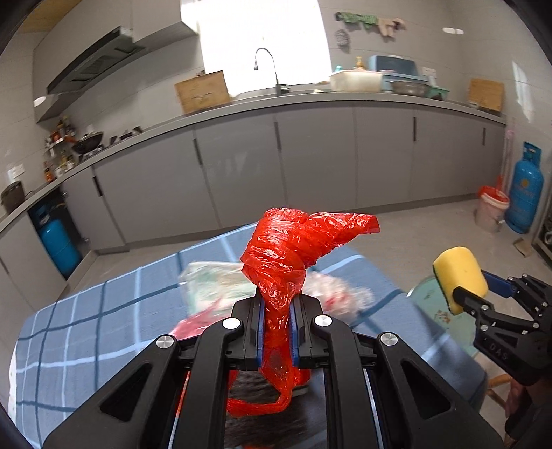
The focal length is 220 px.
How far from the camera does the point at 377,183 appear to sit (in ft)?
3.901

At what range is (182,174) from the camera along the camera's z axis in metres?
1.112

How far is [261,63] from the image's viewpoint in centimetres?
122.2

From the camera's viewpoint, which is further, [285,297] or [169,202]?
[169,202]

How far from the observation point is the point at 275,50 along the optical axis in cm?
122.8

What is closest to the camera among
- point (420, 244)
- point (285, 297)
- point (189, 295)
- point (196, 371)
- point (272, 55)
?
point (196, 371)

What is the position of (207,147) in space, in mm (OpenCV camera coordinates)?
(-359, -407, 1047)

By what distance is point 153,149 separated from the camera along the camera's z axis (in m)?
1.021

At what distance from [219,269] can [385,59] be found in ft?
5.513

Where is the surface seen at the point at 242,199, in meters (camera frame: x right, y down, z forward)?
(-0.191, -0.140, 1.218)

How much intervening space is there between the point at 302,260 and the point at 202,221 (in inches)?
49.62

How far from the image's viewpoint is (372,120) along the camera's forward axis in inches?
38.97

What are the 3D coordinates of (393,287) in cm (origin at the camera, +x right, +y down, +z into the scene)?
(17.9, 9.4, 28.5)

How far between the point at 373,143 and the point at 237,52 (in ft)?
3.864

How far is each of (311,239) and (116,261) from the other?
1754 mm

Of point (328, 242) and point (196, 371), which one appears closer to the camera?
point (196, 371)

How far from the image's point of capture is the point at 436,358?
0.169m

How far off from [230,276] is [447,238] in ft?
4.311

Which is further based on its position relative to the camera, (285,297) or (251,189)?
(251,189)

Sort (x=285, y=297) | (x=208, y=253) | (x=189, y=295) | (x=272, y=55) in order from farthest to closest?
(x=272, y=55), (x=208, y=253), (x=189, y=295), (x=285, y=297)

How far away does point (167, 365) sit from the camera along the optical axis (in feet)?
0.164

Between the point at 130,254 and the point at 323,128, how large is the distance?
5.117 ft

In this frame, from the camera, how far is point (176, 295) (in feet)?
1.081
